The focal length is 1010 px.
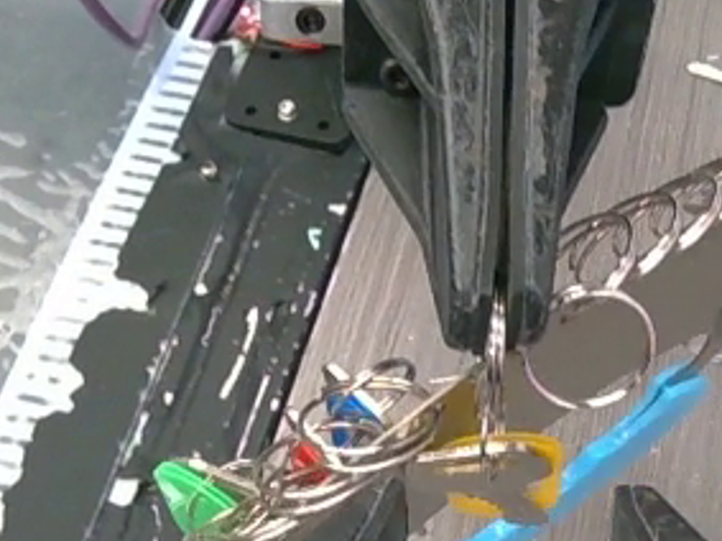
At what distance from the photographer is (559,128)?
14.9cm

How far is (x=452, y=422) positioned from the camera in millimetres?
162

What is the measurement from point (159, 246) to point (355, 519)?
421 millimetres

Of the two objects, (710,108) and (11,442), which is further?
(710,108)

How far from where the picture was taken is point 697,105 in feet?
1.83

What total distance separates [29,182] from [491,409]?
1.480ft

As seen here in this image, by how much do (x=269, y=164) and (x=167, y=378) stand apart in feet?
0.43

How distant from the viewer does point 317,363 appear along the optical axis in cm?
49.2

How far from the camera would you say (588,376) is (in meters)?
0.16

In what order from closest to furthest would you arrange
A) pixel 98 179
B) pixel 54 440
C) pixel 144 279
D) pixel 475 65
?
pixel 475 65 → pixel 54 440 → pixel 144 279 → pixel 98 179

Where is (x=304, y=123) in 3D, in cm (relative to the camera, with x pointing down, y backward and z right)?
(-7.7, -55.9, -2.8)

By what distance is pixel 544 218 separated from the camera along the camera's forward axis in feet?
0.48

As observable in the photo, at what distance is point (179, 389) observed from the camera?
1.608 ft

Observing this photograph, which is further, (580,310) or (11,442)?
(11,442)

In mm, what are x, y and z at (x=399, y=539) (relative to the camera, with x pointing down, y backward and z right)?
(37, -137, 5)

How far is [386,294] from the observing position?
50.9 cm

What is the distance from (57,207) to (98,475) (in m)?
0.15

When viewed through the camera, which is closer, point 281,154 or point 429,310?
point 429,310

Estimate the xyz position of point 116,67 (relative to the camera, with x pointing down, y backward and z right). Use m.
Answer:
(-0.110, -0.598, -0.132)

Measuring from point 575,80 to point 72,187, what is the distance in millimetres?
441

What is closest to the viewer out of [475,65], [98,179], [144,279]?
[475,65]

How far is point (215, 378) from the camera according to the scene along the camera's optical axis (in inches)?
19.35

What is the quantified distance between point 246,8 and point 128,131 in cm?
10.6
